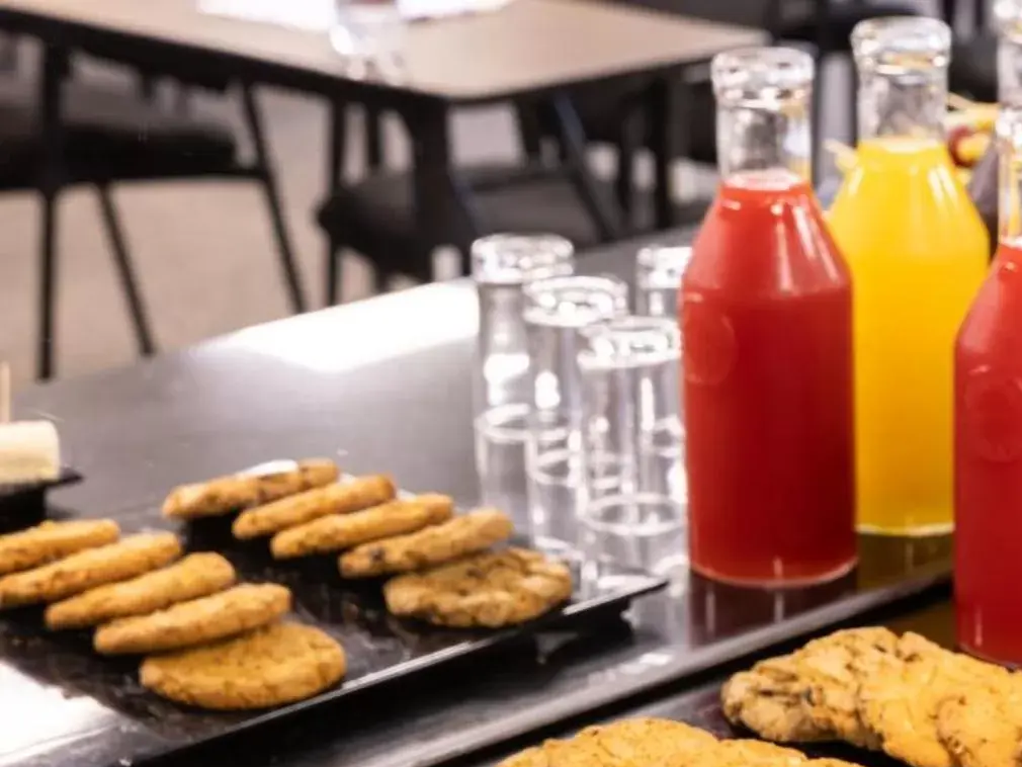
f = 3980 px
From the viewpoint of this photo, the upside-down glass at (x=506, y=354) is 2.1 meters away.
